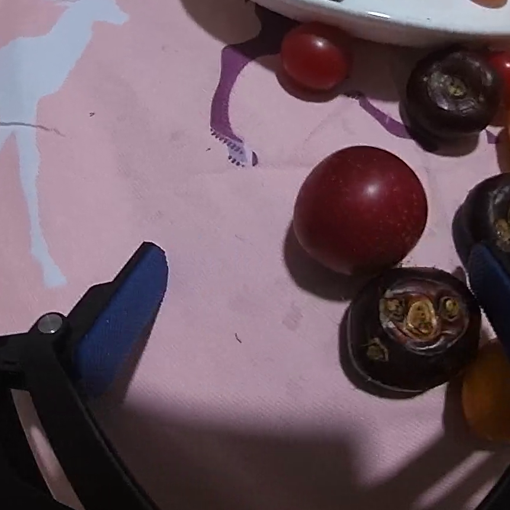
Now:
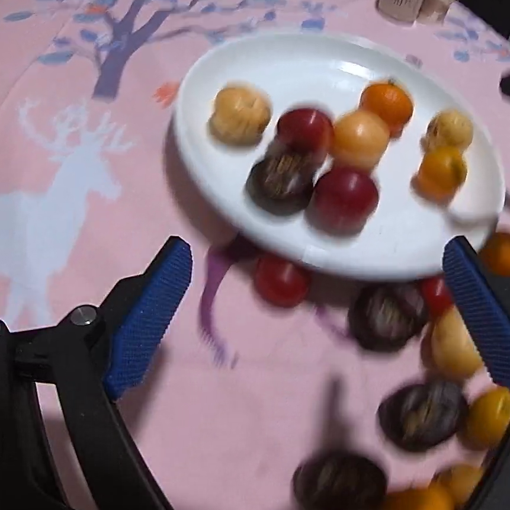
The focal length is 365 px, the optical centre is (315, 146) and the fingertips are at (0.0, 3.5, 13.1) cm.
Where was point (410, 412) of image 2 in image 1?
[499, 221]
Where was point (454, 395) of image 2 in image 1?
out of view
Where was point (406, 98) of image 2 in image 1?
out of view
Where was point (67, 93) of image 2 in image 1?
out of view
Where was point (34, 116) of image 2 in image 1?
out of view
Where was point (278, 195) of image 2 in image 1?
out of view
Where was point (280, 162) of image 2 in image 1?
out of view
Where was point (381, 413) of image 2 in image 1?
[458, 223]
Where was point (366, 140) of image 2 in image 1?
out of view
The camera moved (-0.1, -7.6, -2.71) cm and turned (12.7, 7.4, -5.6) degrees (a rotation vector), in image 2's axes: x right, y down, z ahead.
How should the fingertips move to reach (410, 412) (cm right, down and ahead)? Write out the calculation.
Match in image 1: (499, 221)
Lens distortion: too large to triangulate
Estimated depth ≈ 13.8 cm
Right of the camera ≈ 4.6 cm
Down from the camera ≈ 12.9 cm
From the fingertips = (right, down, depth) − fingertips = (4.6, 12.9, 13.8) − (0.0, 3.5, 13.1) = (4.6, 9.4, 0.7) cm
Between the fingers? no
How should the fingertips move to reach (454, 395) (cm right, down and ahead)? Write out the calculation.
Match in image 1: out of view, so can't triangulate
Estimated depth ≈ 14.4 cm
Right of the camera ≈ 7.1 cm
Down from the camera ≈ 12.7 cm
From the fingertips = (right, down, depth) − fingertips = (7.1, 12.7, 14.4) − (0.0, 3.5, 13.1) = (7.1, 9.2, 1.3) cm
Between the fingers? no
